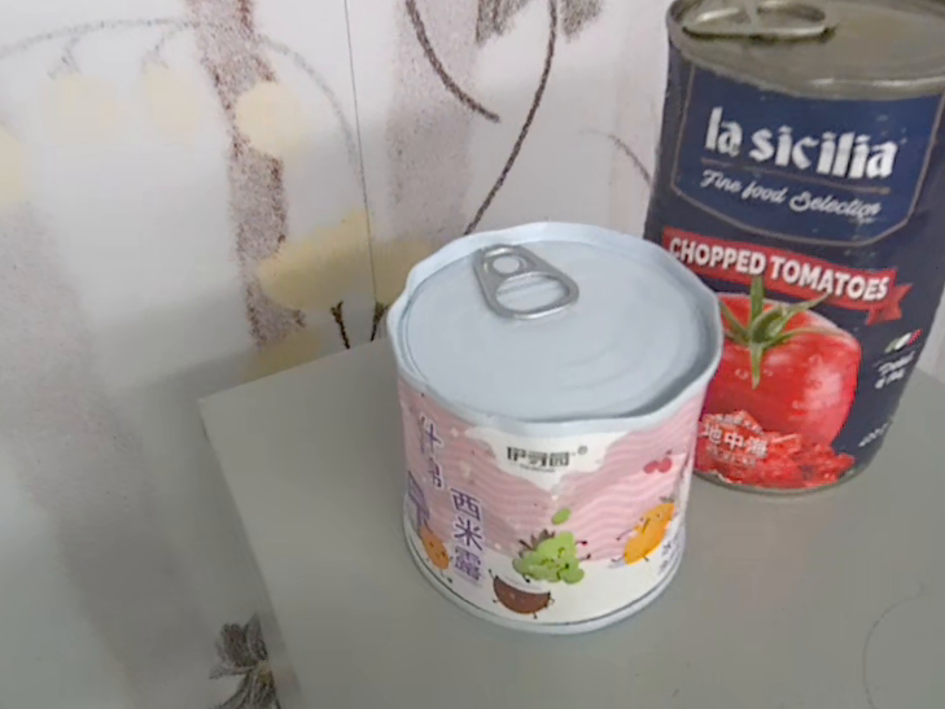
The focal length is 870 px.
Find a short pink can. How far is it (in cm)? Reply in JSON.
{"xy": [552, 331], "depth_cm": 19.6}
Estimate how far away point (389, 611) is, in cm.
21.6
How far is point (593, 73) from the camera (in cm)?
43.1
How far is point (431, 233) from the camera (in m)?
0.439
